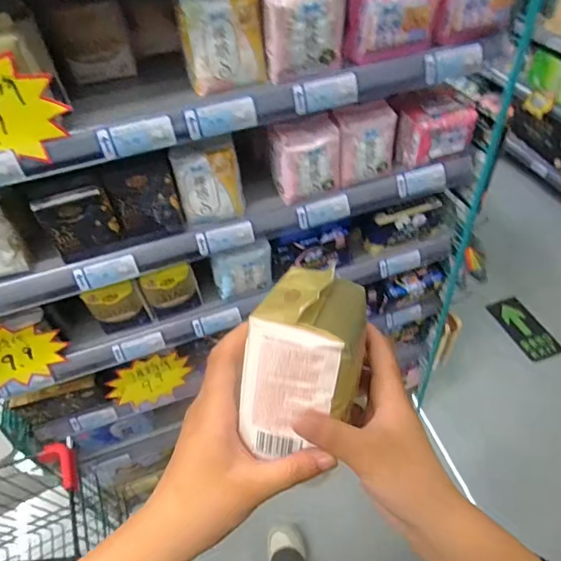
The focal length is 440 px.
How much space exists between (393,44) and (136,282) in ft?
1.78

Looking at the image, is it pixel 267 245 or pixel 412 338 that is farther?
pixel 412 338

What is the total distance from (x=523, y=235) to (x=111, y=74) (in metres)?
2.31

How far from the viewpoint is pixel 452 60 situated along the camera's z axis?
64.3cm

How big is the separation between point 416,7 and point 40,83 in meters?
0.47

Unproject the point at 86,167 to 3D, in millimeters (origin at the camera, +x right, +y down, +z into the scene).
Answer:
(-254, -147, 574)

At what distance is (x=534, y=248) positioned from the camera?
2303 millimetres

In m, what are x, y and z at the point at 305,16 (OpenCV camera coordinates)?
(0.030, -0.318, 0.528)

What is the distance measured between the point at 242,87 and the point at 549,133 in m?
2.09

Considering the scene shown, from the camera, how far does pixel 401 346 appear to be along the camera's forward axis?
123.9cm

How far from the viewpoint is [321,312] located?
26.4 cm

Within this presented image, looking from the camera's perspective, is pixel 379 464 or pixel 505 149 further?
pixel 505 149

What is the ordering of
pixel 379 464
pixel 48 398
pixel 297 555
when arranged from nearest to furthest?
1. pixel 379 464
2. pixel 48 398
3. pixel 297 555

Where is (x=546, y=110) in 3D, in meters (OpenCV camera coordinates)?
(1.284, -0.818, 2.111)

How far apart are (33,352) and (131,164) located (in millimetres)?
389

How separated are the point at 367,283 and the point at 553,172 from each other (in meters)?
1.72

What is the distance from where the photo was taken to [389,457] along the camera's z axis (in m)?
0.25

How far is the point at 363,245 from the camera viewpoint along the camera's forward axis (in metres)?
0.94

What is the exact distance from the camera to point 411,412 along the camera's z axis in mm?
280

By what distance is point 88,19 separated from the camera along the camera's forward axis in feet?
1.98

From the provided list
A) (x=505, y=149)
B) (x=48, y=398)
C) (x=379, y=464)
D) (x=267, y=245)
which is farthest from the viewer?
(x=505, y=149)

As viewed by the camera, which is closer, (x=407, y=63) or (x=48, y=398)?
(x=407, y=63)

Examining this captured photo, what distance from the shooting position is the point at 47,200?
58.6cm
